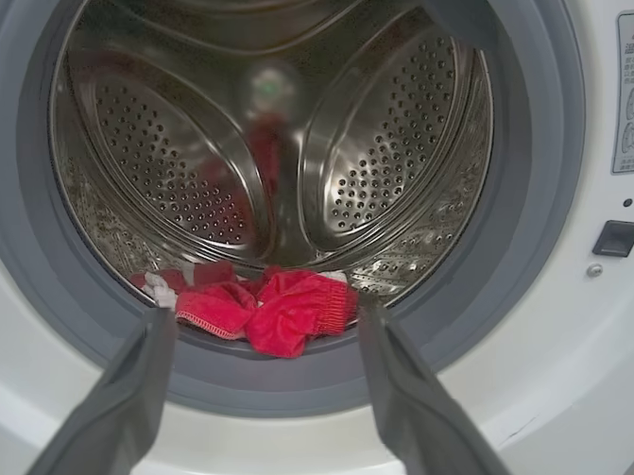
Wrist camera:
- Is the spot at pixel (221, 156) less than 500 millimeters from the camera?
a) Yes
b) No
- b)
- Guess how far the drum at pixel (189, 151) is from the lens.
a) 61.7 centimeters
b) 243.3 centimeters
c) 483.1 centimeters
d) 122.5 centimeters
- a)
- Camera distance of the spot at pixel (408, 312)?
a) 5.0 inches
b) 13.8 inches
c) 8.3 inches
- b)
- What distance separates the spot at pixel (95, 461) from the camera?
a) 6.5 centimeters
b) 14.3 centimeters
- a)
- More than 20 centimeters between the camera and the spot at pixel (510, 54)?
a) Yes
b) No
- a)
